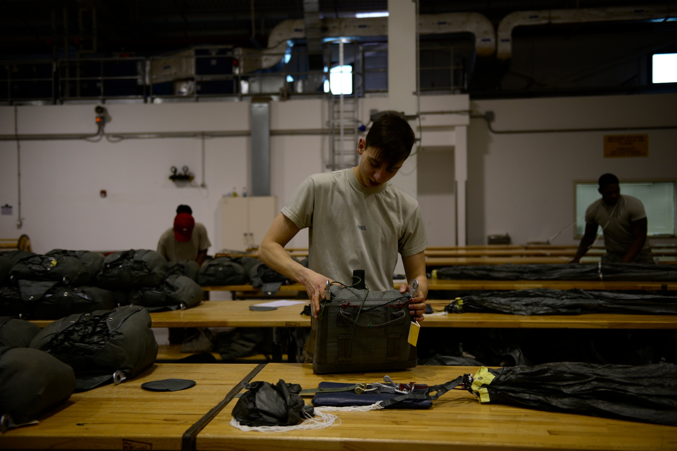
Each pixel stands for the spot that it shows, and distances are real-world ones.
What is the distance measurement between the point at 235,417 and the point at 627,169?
27.8ft

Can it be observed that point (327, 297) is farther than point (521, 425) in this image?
Yes

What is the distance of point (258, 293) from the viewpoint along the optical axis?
13.7ft

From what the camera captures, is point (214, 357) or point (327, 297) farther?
point (214, 357)

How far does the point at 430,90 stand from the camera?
775 cm

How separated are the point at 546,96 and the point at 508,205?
2446 millimetres

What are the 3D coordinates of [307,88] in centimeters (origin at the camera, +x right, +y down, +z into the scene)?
(-60, -270, 839)

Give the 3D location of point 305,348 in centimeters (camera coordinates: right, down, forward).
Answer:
(-14, 52, 178)

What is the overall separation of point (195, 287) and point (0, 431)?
202cm

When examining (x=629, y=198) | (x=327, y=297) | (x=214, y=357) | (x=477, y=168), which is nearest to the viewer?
(x=327, y=297)

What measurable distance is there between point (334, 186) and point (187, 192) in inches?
268

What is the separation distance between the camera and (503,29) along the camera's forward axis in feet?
24.0

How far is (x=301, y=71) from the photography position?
9164 mm

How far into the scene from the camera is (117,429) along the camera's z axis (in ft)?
3.84

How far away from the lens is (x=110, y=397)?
1.42m

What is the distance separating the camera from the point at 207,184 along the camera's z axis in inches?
310

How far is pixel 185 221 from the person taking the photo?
15.5 feet

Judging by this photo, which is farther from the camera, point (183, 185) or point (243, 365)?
point (183, 185)

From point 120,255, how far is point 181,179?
16.6 feet

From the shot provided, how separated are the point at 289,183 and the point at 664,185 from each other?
6.74m

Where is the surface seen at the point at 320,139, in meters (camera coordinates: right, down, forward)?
(-0.33, -1.56, 7.71)

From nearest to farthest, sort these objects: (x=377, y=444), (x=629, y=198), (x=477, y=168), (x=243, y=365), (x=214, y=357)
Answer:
(x=377, y=444), (x=243, y=365), (x=214, y=357), (x=629, y=198), (x=477, y=168)

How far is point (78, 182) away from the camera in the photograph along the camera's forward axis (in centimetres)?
809
